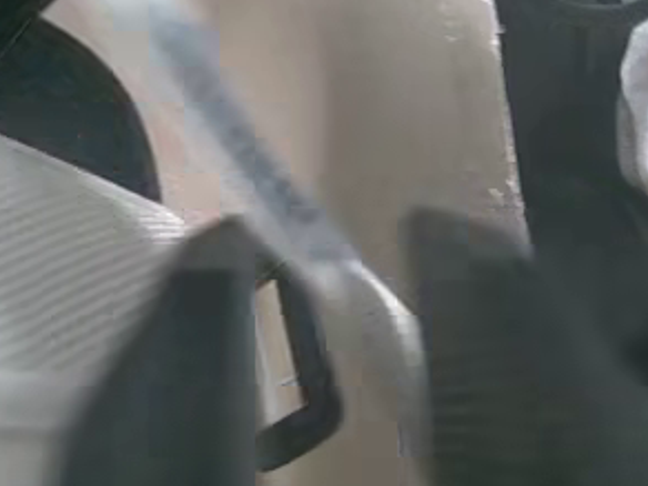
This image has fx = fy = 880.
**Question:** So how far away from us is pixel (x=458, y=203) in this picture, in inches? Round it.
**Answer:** Somewhere near 10 inches.

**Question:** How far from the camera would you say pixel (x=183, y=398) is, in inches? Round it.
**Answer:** About 3 inches.

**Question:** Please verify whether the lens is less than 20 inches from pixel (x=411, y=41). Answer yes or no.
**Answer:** Yes

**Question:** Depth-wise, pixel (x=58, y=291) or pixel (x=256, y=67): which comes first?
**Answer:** Pixel (x=58, y=291) sits closer.

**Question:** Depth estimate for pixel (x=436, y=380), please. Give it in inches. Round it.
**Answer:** Around 3 inches.

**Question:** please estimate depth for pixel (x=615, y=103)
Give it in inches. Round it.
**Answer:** Depth: 36 inches.

